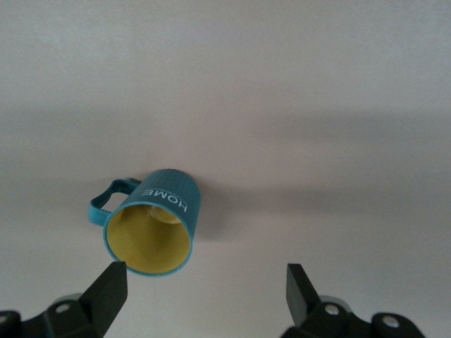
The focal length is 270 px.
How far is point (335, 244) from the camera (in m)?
0.353
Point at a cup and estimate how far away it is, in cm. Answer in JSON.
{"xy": [149, 232], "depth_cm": 32.2}
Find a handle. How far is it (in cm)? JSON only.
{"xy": [97, 215], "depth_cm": 25.7}
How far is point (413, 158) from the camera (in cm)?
31.1
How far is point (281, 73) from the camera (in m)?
0.284
